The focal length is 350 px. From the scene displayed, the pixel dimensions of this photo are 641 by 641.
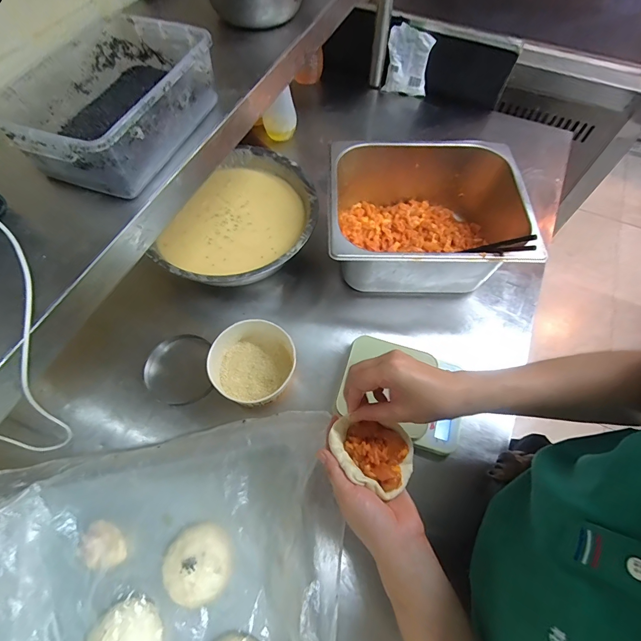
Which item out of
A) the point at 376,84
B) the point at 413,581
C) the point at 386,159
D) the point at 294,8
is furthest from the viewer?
the point at 376,84

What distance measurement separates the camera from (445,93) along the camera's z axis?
949mm

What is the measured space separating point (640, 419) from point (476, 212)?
47.8cm

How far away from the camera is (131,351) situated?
0.605 metres

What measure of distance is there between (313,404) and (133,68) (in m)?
0.520

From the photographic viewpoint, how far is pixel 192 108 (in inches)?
15.55

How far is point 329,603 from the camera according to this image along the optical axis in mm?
352

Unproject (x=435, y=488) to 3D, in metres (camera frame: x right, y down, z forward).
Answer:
(0.169, 0.248, 0.504)

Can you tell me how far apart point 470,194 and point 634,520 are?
619mm

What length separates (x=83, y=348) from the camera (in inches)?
22.00

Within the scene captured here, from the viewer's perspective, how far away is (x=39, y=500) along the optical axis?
1.396 ft

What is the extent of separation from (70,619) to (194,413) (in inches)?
11.54

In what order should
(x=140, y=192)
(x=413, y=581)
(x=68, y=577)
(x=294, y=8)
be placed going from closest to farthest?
1. (x=413, y=581)
2. (x=140, y=192)
3. (x=68, y=577)
4. (x=294, y=8)

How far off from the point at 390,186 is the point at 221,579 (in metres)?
0.711

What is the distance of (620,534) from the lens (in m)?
0.199

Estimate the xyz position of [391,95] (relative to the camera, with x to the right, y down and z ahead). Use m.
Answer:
(0.195, -0.614, 0.966)

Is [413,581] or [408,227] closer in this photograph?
[413,581]

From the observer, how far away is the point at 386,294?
0.651 metres

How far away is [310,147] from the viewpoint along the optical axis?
0.864 metres

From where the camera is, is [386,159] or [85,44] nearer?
[85,44]

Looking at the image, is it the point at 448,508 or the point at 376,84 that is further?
the point at 376,84

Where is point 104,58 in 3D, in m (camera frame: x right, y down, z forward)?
(-0.250, -0.302, 0.409)

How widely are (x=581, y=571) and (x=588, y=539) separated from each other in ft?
0.064
